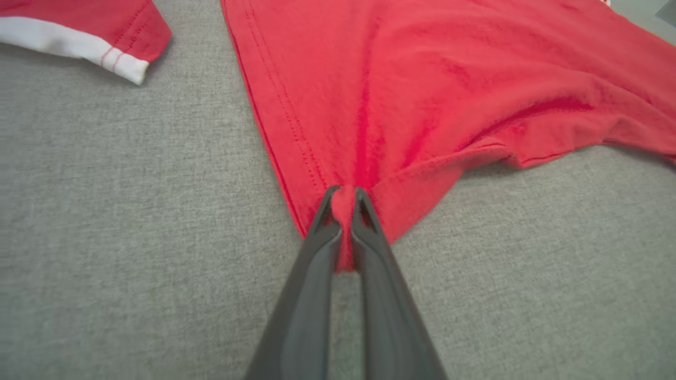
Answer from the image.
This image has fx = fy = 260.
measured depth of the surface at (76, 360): 7.3 cm
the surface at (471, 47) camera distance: 17.1 cm
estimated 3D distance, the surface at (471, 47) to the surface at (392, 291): 17.6 cm
